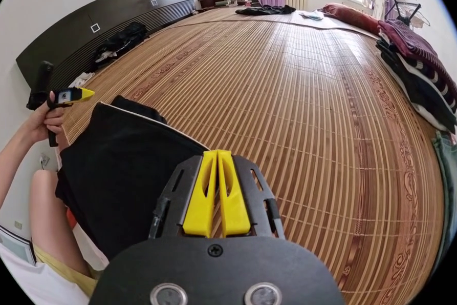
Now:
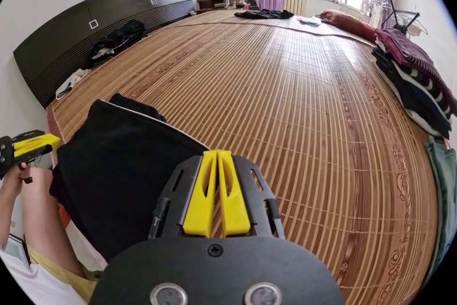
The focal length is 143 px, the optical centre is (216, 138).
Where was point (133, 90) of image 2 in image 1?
[135, 92]
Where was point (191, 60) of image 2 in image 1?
[192, 60]
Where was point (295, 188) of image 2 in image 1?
[297, 188]
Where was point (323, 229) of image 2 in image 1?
[325, 231]
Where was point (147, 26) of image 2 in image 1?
[148, 27]
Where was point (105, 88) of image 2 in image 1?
[108, 91]
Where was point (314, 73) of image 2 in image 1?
[317, 68]
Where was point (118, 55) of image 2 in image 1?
[121, 58]
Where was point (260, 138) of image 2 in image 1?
[261, 137]
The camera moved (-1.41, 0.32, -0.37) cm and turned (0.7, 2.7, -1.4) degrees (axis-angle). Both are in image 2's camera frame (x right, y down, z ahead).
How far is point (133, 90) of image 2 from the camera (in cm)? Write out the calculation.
Same point in image 1: (135, 92)
Lens distortion: too large to triangulate
Estimated depth ≈ 47.6 cm
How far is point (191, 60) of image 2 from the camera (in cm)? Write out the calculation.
Same point in image 1: (192, 60)
Lens distortion: too large to triangulate
Estimated depth ≈ 55.3 cm
